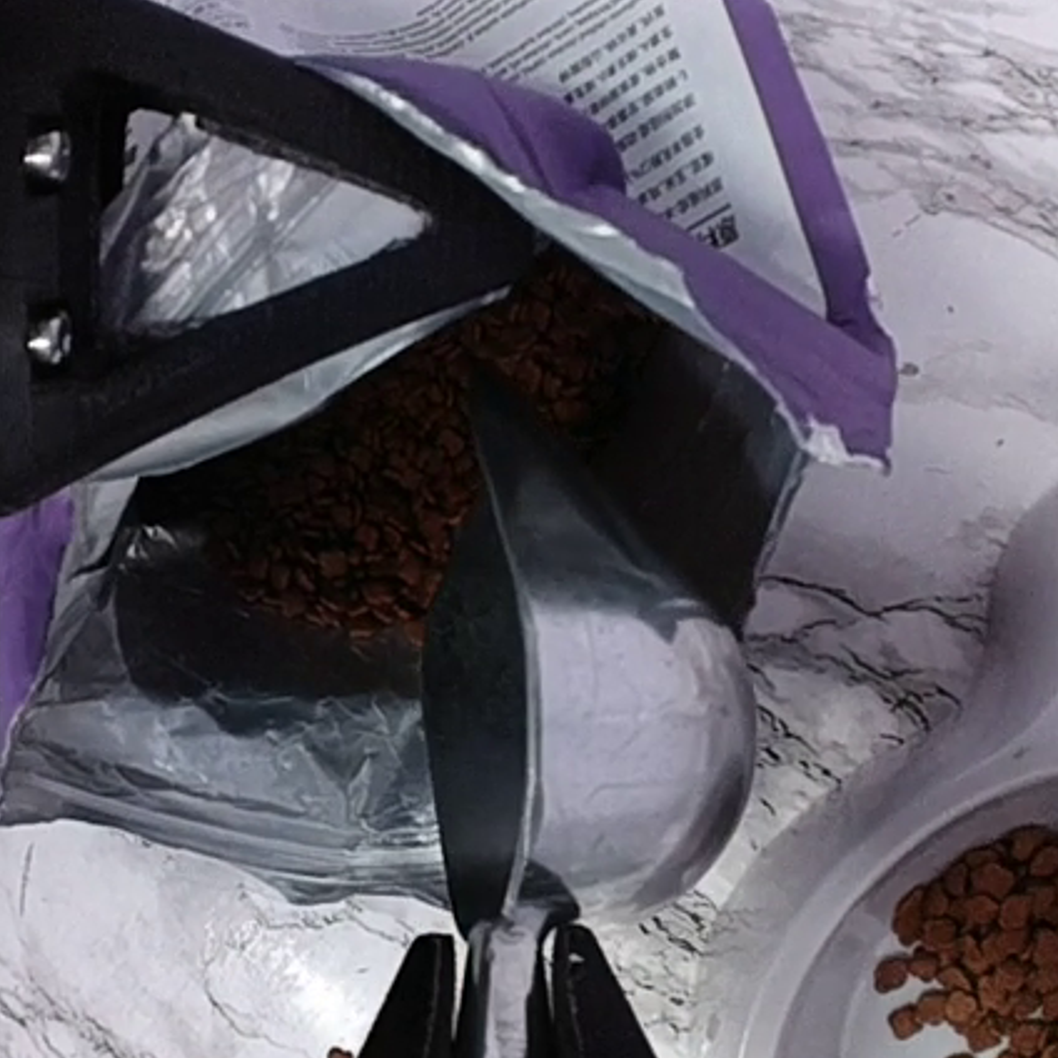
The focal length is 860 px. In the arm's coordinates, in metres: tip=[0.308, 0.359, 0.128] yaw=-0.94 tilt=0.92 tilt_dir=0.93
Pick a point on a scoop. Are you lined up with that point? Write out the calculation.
Scoop: at (590, 692)
Spot straight below the gripper: (502, 970)
Error right in the picture ≈ 0.015 m
Error up in the picture ≈ 0.030 m
Picture right, in the arm's axes = (cos(yaw), sin(yaw)) = (cos(-0.94), sin(-0.94)) = (0.590, -0.808)
Picture up, in the arm's axes = (-sin(yaw), cos(yaw)) = (0.808, 0.590)
Move = error right × picture right + error up × picture up = 0.015 × (0.590, -0.808) + 0.030 × (0.808, 0.590) = (0.033, 0.006) m
New position = tip + move = (0.308, 0.359) + (0.033, 0.006) = (0.341, 0.365) m
Distance to move = √(0.033² + 0.006²) = 0.034 m
Lined up (within 0.02 m)? 0.034 ≥ 0.02, so no
